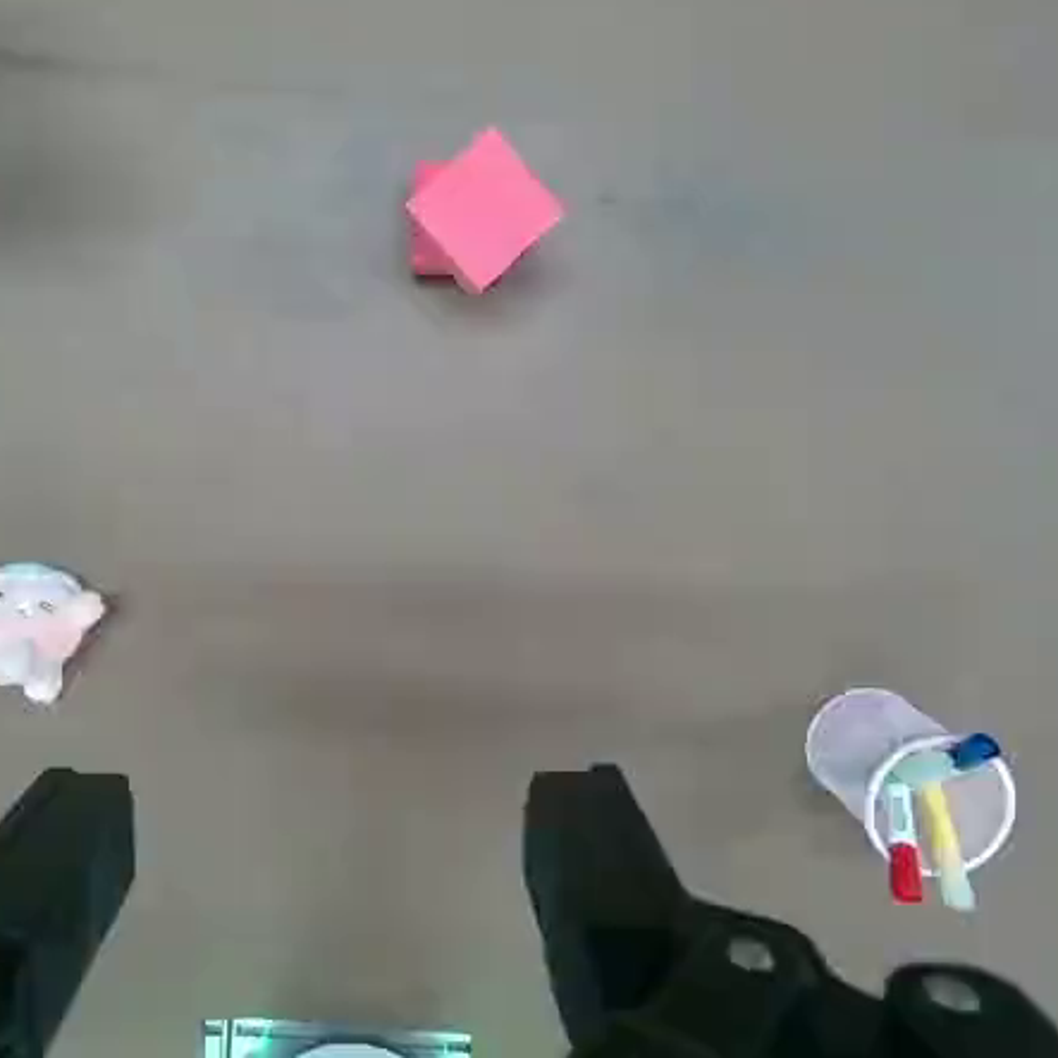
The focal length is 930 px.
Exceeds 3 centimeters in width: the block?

Yes

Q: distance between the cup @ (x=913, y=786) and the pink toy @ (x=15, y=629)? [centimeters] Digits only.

54.2

